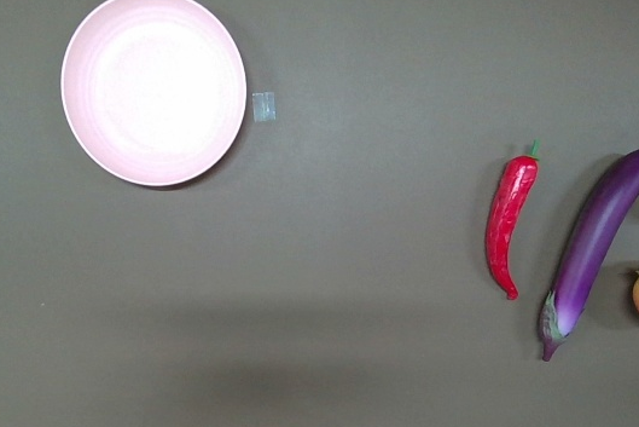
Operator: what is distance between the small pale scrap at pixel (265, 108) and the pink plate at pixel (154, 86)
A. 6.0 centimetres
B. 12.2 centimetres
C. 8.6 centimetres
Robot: B
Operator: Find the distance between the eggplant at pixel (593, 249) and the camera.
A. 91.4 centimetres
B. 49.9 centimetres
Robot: B
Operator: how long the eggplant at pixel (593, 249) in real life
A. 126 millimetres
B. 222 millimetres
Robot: B
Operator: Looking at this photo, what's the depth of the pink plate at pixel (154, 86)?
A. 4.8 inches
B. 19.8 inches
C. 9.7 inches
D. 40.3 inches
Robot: B
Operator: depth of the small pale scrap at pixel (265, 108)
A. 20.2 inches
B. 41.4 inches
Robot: A
